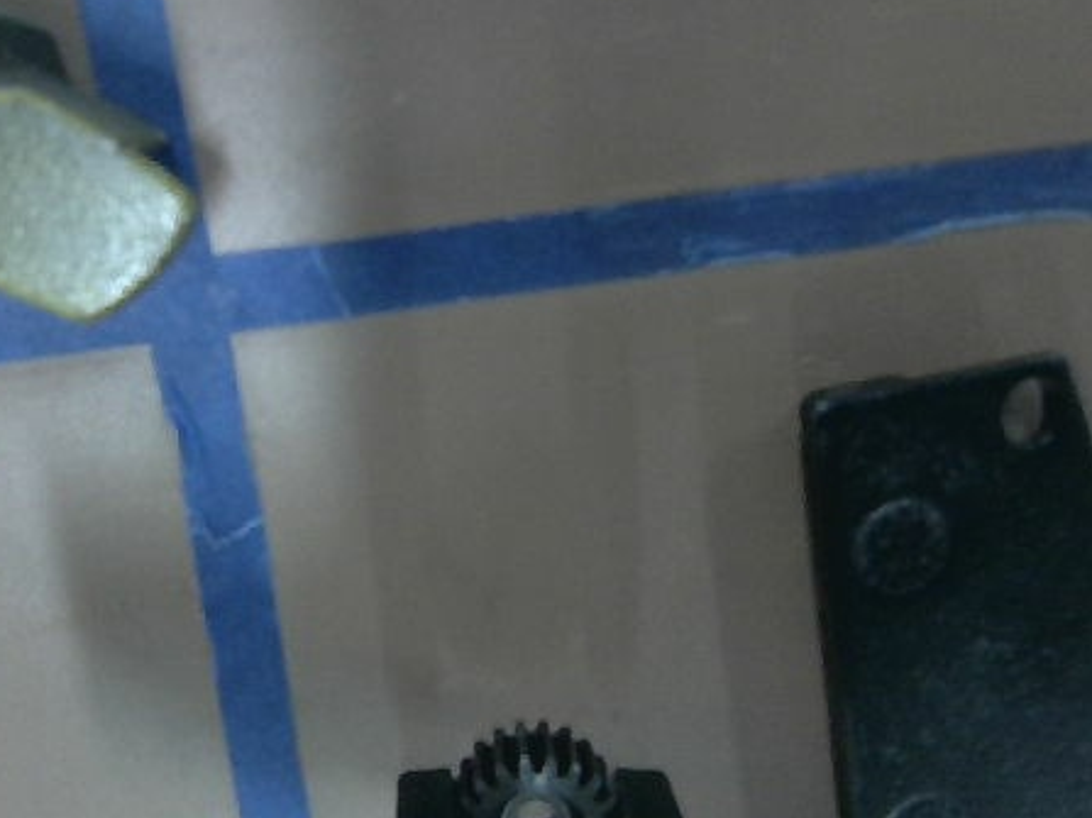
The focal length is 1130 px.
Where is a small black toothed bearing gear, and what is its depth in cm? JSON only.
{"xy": [538, 797], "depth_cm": 14.2}
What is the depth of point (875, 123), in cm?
14.6
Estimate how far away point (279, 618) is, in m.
0.157
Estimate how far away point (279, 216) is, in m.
0.142
